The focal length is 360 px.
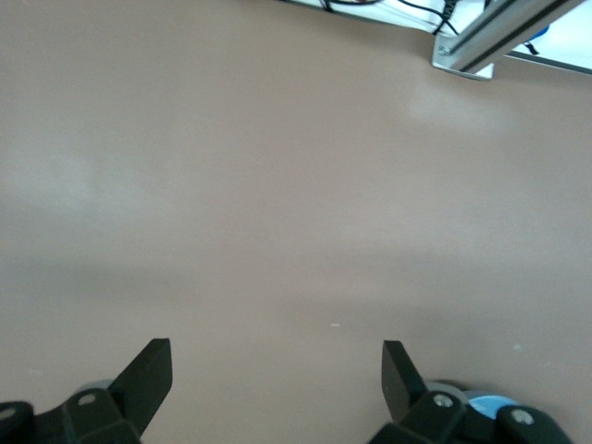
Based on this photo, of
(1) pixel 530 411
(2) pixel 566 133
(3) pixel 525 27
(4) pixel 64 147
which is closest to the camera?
(1) pixel 530 411

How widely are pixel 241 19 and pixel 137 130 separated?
0.179 meters

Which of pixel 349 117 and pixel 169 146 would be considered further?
pixel 349 117

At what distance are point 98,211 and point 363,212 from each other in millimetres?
306

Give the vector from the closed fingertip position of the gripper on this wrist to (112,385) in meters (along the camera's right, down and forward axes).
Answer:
(-0.051, -0.010, -0.048)

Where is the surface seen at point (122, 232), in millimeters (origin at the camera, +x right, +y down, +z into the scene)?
(-199, 7, 402)

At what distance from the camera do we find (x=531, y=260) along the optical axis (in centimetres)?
46.8

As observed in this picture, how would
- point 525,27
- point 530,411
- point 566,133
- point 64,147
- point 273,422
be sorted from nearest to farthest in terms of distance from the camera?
point 530,411 → point 525,27 → point 64,147 → point 273,422 → point 566,133

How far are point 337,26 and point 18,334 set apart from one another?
50.6cm

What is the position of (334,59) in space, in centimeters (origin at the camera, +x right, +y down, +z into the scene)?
(4.3, -20.2, 43.4)

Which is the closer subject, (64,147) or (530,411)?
(530,411)

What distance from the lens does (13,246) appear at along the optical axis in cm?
38.6

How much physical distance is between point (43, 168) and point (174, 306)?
20.9 centimetres

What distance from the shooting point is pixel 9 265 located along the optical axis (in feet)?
1.266

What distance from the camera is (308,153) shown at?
0.430 metres

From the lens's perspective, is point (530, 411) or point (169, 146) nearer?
point (530, 411)

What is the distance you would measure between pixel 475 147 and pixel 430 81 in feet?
0.334

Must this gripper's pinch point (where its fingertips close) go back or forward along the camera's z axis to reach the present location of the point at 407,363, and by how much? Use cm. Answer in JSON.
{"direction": "back", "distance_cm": 3.7}

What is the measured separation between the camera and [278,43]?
1.395ft

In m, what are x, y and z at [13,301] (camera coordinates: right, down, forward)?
(-0.310, 0.082, 0.386)

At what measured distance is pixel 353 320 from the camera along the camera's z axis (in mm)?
437

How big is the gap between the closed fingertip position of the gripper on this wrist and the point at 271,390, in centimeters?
29.3

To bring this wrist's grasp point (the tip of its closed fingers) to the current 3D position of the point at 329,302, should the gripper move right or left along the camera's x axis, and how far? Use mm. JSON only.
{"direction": "right", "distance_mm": 48}

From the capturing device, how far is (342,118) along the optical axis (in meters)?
0.435

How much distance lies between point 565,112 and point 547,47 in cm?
8.8

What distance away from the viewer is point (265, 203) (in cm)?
42.3

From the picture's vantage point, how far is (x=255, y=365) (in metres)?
0.421
